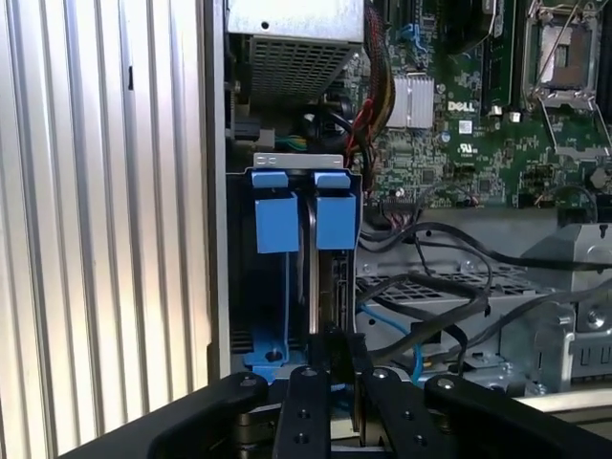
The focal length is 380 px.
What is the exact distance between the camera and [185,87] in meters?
0.320

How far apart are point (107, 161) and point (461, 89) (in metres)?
0.313

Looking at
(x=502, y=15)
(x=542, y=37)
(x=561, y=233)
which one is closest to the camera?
(x=561, y=233)

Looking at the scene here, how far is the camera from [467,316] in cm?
26.4

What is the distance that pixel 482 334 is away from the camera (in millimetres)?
268

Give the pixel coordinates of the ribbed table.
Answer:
(106, 238)

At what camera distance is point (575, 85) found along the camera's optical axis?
35.5cm

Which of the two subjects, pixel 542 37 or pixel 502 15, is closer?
pixel 502 15

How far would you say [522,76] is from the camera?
34.5cm

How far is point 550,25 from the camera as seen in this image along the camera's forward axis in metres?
0.344

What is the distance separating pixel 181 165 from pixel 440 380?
0.284 m

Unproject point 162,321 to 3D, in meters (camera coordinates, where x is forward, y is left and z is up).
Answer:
(0.334, 0.127, -0.077)

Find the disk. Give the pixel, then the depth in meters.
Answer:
[333,277], 0.198 meters

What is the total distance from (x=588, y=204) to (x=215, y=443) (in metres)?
0.421

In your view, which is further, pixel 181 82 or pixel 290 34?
pixel 181 82

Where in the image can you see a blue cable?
(384, 319)

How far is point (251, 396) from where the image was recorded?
0.097 m

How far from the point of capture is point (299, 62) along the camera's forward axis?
198mm

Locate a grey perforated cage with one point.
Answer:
(421, 293)

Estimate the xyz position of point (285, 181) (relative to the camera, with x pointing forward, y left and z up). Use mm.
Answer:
(178, 9, 25)

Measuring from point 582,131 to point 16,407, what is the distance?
22.61 inches

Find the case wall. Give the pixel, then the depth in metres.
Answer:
(222, 238), 0.168 metres
